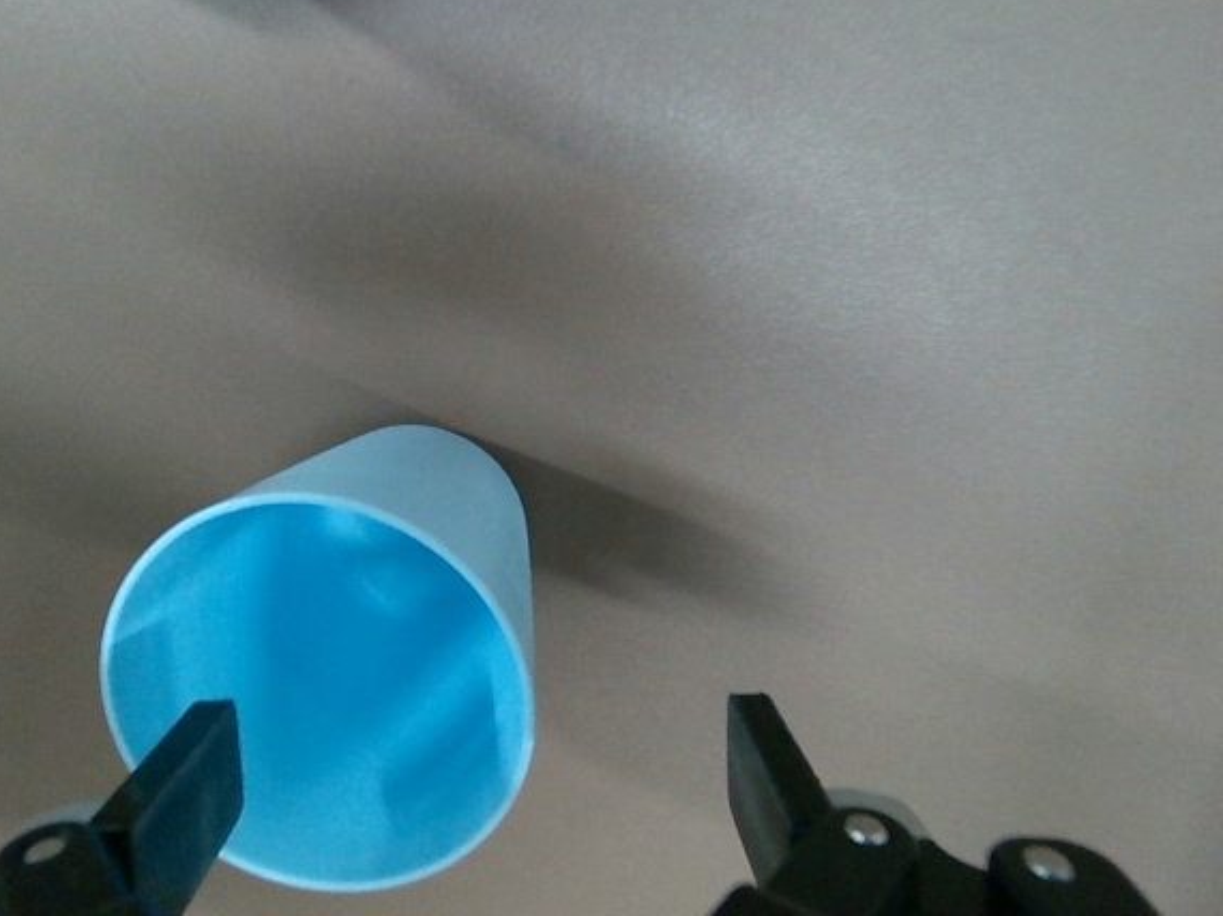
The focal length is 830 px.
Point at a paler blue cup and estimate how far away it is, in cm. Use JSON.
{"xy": [348, 599], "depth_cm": 21.6}
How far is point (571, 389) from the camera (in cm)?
20.9
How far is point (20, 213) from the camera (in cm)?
21.1
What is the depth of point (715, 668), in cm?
22.3
